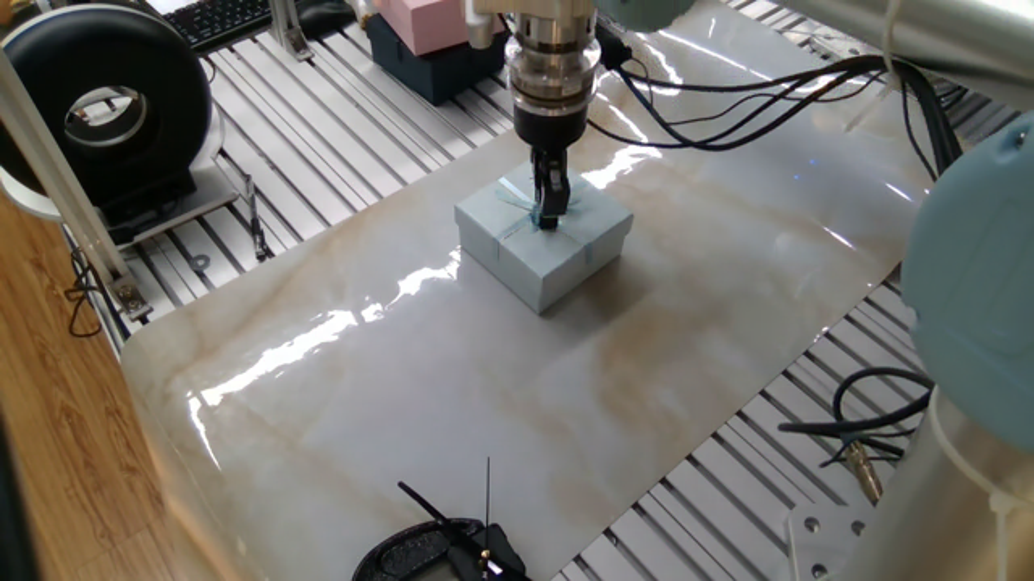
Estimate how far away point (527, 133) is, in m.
0.744
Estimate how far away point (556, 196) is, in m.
0.763
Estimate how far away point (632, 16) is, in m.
0.524
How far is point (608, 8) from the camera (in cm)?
52.8
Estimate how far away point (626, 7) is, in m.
0.517
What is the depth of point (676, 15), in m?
0.539
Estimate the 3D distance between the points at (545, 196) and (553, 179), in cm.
1.9
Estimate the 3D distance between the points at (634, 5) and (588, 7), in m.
0.140
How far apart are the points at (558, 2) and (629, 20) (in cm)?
12.3
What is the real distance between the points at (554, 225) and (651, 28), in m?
0.322
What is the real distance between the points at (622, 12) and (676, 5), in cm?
4.2
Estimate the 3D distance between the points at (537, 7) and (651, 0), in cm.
14.6
